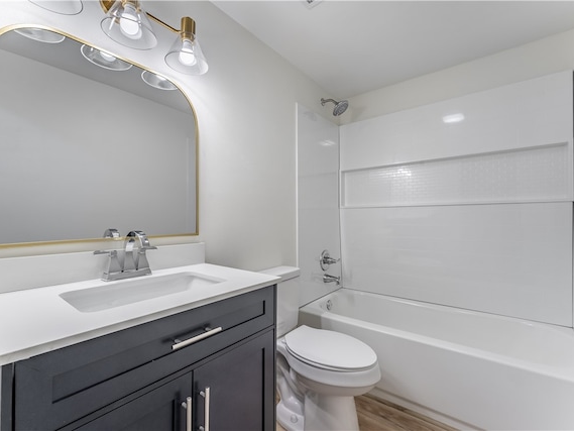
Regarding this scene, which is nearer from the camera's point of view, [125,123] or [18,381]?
[18,381]

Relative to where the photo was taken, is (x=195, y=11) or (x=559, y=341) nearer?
(x=195, y=11)

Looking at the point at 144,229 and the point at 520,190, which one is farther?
the point at 520,190

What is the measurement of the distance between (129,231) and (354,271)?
205 centimetres

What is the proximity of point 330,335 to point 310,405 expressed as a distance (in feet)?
1.21

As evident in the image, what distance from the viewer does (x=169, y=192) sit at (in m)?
1.24

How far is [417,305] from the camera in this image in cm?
222

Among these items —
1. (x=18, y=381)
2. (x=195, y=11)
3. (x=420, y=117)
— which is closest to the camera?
(x=18, y=381)

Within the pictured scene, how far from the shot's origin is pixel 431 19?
5.42 ft

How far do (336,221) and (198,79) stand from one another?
5.73 ft

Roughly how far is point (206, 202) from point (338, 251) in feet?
5.23

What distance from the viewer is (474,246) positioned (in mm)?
2068

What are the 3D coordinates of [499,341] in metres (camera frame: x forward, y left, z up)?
(1.92, -1.47, -0.87)

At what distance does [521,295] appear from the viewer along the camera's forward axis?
1.91 m

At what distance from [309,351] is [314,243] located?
0.99 m

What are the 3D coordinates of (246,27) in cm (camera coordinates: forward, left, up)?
(166, 26, 118)

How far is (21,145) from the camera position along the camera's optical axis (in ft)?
2.70

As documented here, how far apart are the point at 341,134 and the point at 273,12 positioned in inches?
53.2

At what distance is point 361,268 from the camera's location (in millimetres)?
2552

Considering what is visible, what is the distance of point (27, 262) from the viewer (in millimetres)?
800

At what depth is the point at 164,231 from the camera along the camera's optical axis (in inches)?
47.5

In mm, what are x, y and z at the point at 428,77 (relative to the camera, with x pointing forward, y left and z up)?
(2299, -1181, 1165)

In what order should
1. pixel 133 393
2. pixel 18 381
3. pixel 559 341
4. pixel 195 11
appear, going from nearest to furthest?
1. pixel 18 381
2. pixel 133 393
3. pixel 195 11
4. pixel 559 341
